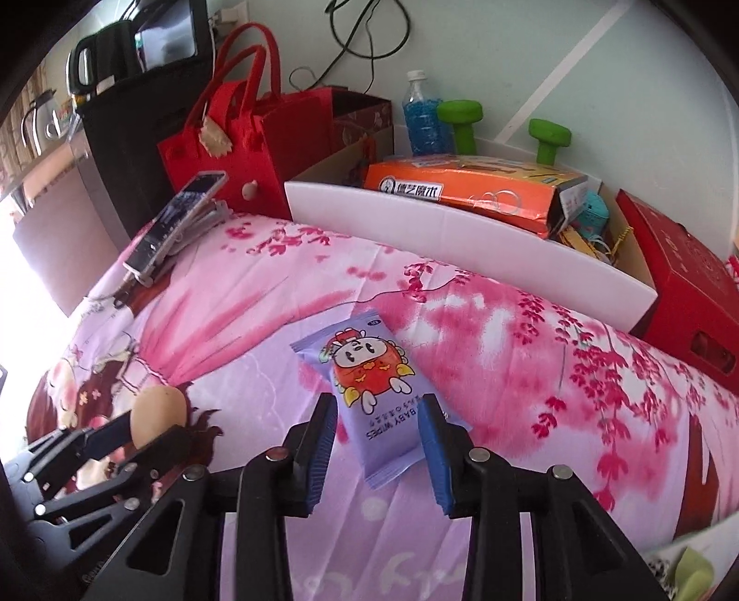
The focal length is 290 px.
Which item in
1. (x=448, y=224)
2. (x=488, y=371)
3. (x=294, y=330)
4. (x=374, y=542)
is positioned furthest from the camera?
(x=448, y=224)

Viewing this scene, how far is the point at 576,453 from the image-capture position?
0.131m

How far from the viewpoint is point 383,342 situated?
0.178 meters

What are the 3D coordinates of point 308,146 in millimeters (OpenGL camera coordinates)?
(-82, 224, -296)

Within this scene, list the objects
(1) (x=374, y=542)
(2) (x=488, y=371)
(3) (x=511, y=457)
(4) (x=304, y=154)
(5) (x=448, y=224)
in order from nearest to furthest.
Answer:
1. (1) (x=374, y=542)
2. (3) (x=511, y=457)
3. (2) (x=488, y=371)
4. (5) (x=448, y=224)
5. (4) (x=304, y=154)

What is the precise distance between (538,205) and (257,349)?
0.785 feet

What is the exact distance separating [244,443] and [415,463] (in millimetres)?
100

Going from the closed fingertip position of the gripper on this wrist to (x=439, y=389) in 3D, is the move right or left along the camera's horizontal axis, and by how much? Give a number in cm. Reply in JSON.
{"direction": "right", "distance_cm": 3.9}

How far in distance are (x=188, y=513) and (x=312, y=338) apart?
0.483ft

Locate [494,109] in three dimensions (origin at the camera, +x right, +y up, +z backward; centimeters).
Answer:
(20.4, 36.6, -34.5)

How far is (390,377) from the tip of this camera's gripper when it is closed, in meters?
0.032

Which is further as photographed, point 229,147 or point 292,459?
point 229,147

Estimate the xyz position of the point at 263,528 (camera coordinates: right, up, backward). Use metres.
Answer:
(-0.025, -0.045, -0.048)

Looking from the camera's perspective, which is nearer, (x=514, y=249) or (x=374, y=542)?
(x=374, y=542)

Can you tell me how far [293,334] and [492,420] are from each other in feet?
0.468

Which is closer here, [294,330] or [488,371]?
[488,371]

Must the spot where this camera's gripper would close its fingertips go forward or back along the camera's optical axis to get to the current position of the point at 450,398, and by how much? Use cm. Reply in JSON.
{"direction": "forward", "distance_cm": 3.3}

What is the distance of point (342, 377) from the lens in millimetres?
161

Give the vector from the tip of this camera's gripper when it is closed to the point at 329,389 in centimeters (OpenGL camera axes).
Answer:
(-2.9, -0.2, -4.0)

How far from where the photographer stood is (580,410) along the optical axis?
14.8cm

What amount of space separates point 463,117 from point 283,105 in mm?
258

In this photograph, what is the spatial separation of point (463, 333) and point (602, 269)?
0.144 metres

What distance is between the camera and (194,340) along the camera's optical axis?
194 millimetres

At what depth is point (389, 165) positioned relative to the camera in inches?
12.00

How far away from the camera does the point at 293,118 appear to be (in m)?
0.255

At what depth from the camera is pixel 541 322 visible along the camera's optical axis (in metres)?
0.194

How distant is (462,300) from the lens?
209 mm
